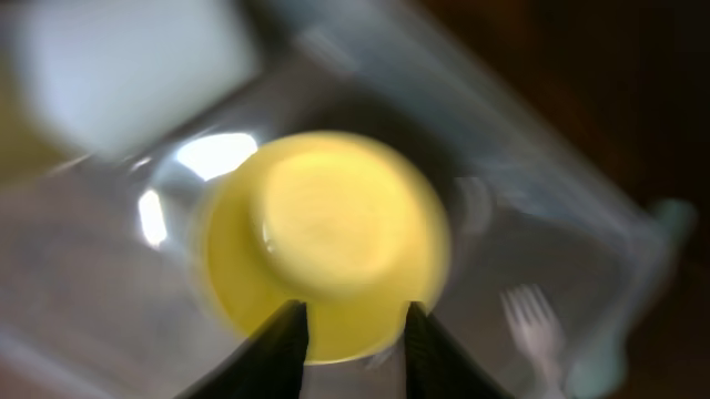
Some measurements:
(1) Pixel (365,272) — depth?
Solution: 217 millimetres
(2) Give the depth of pixel (500,122) relative to the camera.
Solution: 222 millimetres
(3) farther from camera: pixel (615,279) than pixel (245,106)? Answer yes or no.
Solution: yes
(4) Find the depth of pixel (169,180).
Solution: 224 millimetres
(5) What is the distance between the camera and pixel (460,27)?
Solution: 209 millimetres
(6) Estimate, in the real 3D scene, the distance from pixel (460,27) to pixel (245,106).
Solution: 135 millimetres
(7) depth from camera for pixel (168,151)
Solution: 220 millimetres
(8) Estimate the distance that separates pixel (365,272) and pixel (500,122).
Solution: 124 millimetres
